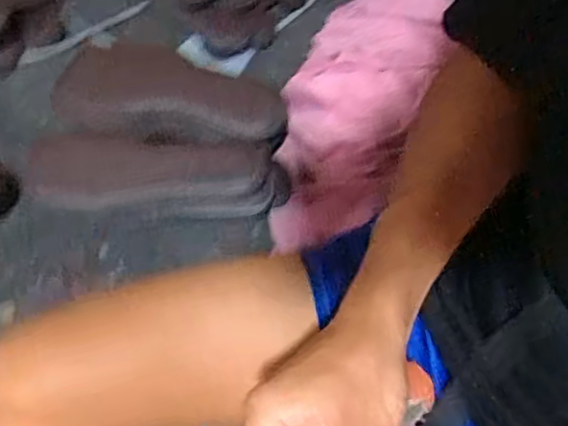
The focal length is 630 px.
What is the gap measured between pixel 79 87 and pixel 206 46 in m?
0.184

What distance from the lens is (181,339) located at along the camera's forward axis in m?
0.424

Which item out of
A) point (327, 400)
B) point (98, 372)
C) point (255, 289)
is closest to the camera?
point (327, 400)

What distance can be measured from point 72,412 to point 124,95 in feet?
1.253

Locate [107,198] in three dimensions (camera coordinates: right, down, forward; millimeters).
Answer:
(-192, -16, 691)

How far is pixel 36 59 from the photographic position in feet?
2.575

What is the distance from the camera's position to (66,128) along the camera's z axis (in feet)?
2.236

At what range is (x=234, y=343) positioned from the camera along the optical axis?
431 millimetres

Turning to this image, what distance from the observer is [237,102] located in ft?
2.216

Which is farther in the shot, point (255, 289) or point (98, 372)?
point (255, 289)

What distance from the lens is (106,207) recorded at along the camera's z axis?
2.274 ft

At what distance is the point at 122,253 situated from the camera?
0.699m

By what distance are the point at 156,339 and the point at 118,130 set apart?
32.4 centimetres

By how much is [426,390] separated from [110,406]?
0.198 metres

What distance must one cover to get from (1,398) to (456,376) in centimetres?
28.8

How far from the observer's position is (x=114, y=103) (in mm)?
678

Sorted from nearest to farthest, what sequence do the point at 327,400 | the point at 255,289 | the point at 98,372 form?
the point at 327,400 < the point at 98,372 < the point at 255,289

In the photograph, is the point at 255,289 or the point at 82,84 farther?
the point at 82,84

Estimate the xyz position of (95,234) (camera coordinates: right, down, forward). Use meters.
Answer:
(-0.208, 0.024, 0.698)

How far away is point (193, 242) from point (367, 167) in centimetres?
20.6

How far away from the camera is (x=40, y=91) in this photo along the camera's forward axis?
0.780 meters

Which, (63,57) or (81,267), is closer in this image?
(81,267)

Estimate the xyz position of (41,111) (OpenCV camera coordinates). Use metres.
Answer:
(-0.297, -0.124, 0.776)
